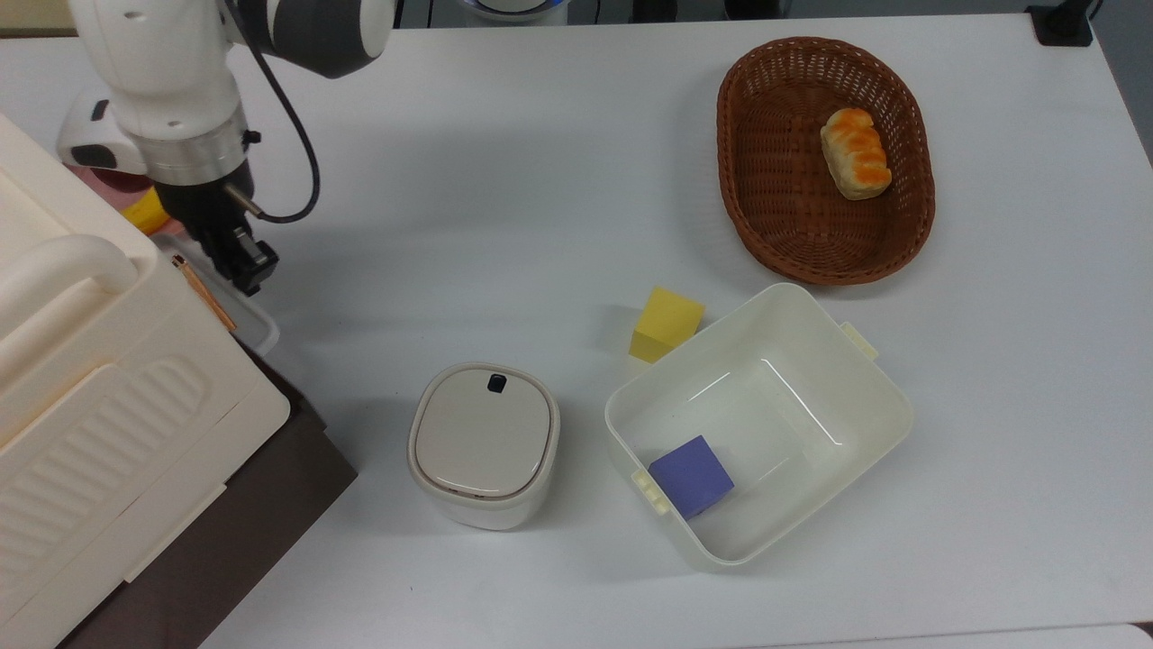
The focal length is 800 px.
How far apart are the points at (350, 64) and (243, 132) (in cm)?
10.1
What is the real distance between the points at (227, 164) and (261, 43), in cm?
9.3
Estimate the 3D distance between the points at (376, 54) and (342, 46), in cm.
3.4
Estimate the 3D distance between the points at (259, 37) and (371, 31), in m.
0.080
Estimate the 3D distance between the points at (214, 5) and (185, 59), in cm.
4.2
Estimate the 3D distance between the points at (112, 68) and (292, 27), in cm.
11.6
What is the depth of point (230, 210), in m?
0.647
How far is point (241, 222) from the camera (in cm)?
66.5
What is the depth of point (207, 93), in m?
0.551
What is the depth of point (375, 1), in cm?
56.1
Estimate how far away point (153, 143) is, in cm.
56.2
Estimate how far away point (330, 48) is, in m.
0.560
